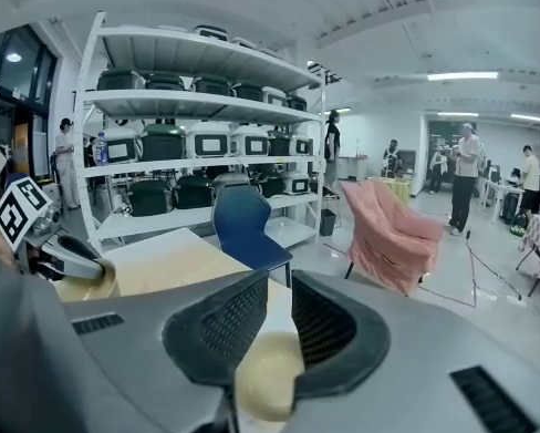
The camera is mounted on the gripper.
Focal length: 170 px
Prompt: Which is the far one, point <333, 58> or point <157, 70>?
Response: Point <333, 58>

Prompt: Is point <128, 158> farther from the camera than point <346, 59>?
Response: Nope

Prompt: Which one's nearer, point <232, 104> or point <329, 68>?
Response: Point <232, 104>

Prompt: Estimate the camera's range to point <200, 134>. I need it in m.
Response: Approximately 0.982m

